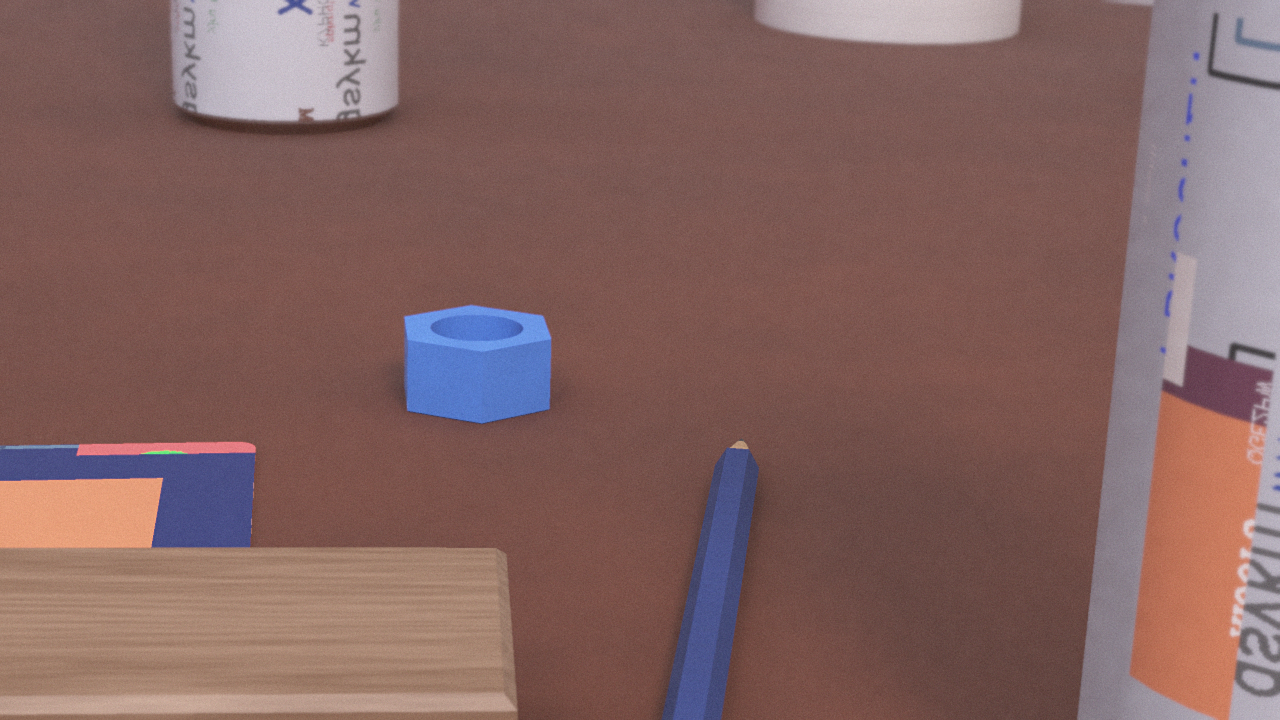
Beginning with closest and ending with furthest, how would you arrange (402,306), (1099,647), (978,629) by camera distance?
(1099,647) → (978,629) → (402,306)

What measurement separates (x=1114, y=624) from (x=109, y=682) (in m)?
0.107

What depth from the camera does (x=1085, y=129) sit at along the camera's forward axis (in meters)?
0.671

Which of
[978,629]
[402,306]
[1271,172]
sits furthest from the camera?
[402,306]

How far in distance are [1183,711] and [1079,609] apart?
0.312ft

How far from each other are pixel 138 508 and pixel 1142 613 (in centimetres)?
17.3

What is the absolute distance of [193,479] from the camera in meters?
0.350

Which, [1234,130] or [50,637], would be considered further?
[50,637]

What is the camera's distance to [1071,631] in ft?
1.007

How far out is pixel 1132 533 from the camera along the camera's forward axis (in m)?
0.224

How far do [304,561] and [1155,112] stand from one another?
0.379ft

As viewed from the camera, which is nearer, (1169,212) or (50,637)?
(1169,212)

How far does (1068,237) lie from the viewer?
534 millimetres

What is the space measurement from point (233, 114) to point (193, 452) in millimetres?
269

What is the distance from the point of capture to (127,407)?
386mm

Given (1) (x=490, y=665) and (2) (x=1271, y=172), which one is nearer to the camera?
(2) (x=1271, y=172)

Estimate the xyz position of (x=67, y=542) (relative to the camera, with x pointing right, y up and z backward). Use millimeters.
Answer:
(-86, -27, -323)

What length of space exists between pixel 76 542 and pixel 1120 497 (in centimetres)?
16.6

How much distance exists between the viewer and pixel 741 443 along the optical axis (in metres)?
0.363

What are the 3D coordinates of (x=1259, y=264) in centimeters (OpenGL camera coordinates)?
(5.9, 0.9, -20.4)

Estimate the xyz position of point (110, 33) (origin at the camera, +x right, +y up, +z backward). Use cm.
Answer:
(-19.1, 11.8, -78.1)

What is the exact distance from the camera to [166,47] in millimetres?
756

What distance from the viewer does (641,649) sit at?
0.971ft
